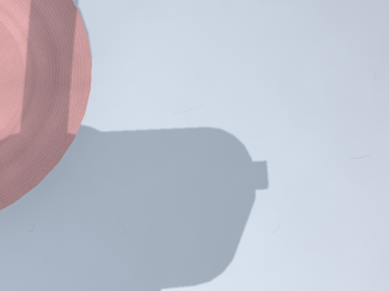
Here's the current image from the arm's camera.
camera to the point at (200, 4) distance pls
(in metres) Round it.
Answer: 0.25 m
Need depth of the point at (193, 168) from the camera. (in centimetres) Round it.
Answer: 23 cm
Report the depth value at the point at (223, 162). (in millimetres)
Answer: 236 mm
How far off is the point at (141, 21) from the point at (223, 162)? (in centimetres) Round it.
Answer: 9 cm
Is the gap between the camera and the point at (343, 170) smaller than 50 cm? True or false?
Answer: true
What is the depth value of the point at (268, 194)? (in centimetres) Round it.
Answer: 24 cm
